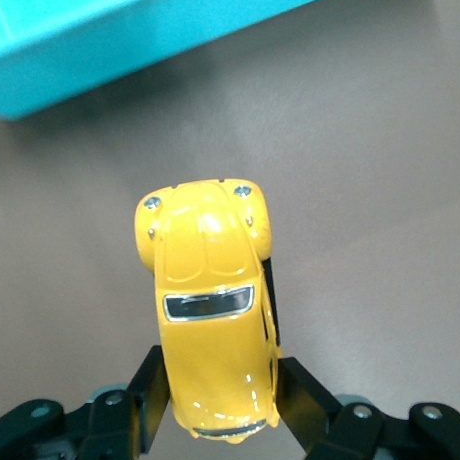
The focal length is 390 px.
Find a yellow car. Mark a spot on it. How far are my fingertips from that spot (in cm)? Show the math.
Where the fingertips would meet: at (226, 382), depth ≈ 16.4 cm
Yellow car: at (202, 231), depth ≈ 12.6 cm
Forward = object depth - fingertip depth = 12.6 - 16.4 = -3.8 cm
Right of the fingertips ≈ -0.5 cm
Down from the fingertips ≈ -6.4 cm
Total distance = √(forward² + right² + down²) = √((-3.8)² + (-0.5)² + (-6.4)²) = 7.5 cm
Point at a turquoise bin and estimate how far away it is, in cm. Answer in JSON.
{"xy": [11, 54], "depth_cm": 16.7}
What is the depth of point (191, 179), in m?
0.276
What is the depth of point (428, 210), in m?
0.286
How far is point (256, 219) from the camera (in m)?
0.133
